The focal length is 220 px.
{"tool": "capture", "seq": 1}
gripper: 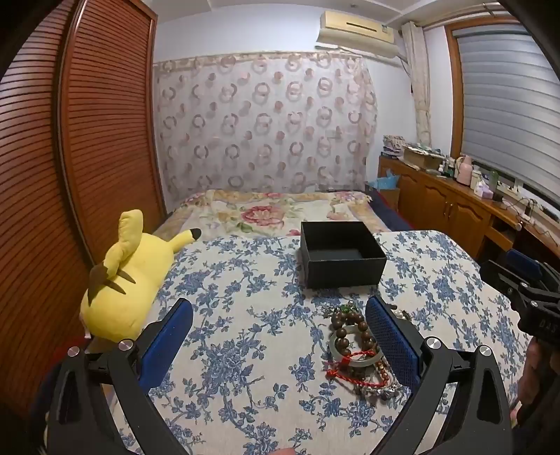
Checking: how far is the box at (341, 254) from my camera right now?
About 41.8 cm.

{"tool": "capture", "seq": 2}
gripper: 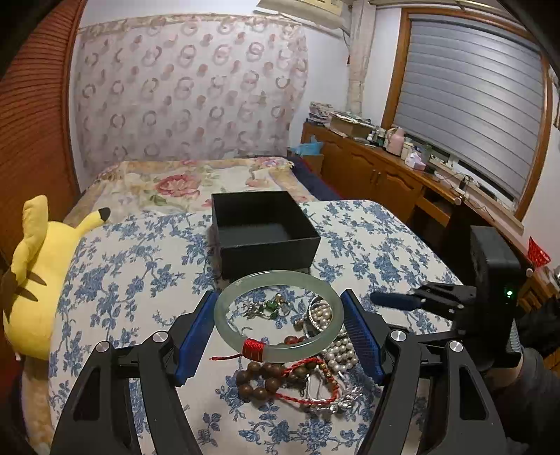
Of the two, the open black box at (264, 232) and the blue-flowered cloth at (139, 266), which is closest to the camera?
Pretty sure it's the blue-flowered cloth.

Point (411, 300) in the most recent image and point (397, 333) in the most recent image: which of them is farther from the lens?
Point (411, 300) in the most recent image is more distant.

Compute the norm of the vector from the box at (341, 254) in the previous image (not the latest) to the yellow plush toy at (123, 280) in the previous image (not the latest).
~55.7 cm

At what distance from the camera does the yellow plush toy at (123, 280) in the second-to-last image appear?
About 46.3 cm from the camera.

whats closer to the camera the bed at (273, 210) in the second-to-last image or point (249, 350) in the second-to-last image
The nearer one is point (249, 350) in the second-to-last image.

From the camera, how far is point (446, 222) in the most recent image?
That's 101.6 cm.

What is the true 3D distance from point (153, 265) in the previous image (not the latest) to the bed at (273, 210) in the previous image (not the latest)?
They're about 87.0 cm apart.

